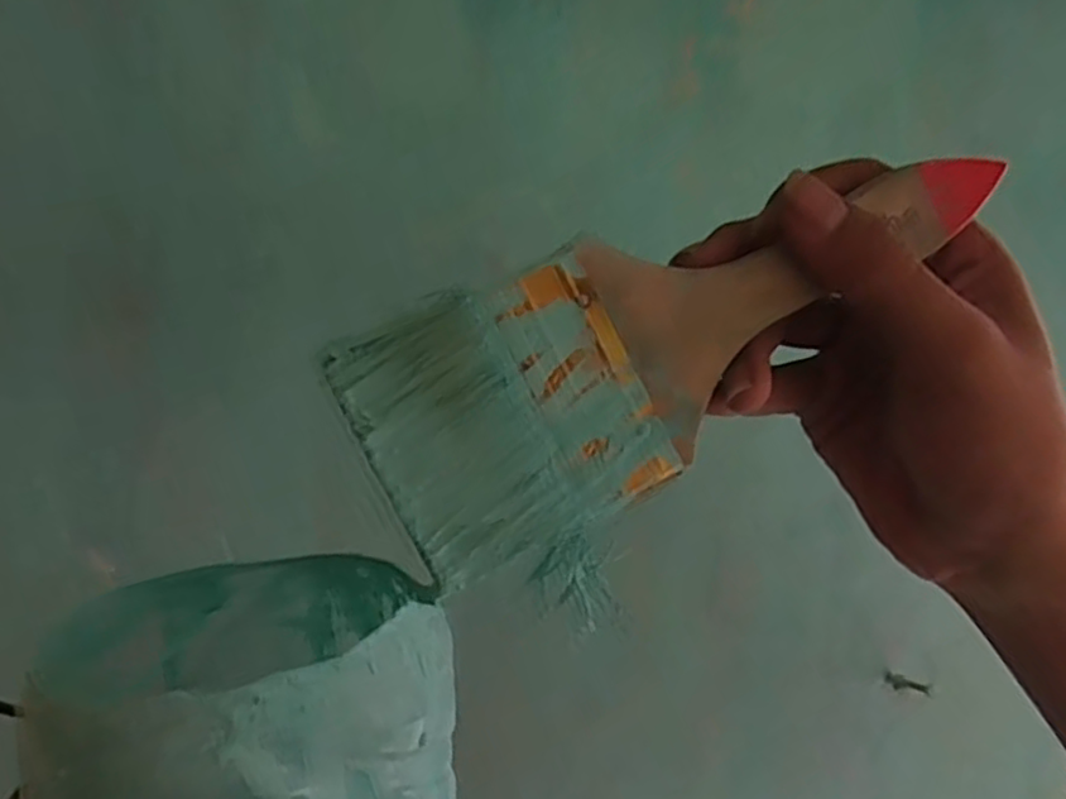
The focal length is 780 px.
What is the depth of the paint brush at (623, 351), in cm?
20.7
